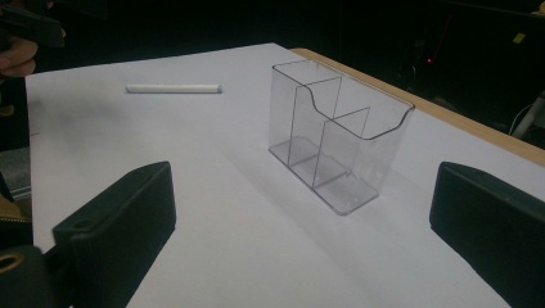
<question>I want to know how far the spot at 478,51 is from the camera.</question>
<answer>Close to 1.7m.</answer>
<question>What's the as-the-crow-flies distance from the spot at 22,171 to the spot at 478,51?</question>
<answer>I'd say 2.5m.</answer>
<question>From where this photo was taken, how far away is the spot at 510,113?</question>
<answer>That's 1.5m.</answer>
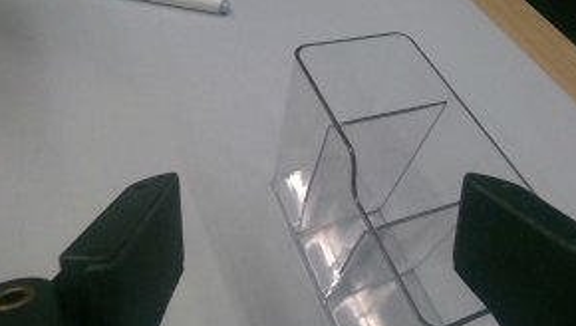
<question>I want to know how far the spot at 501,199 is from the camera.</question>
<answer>Close to 0.1m.</answer>
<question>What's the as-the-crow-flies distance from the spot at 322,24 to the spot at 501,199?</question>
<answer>I'd say 0.3m.</answer>
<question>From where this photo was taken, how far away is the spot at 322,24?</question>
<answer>That's 0.4m.</answer>
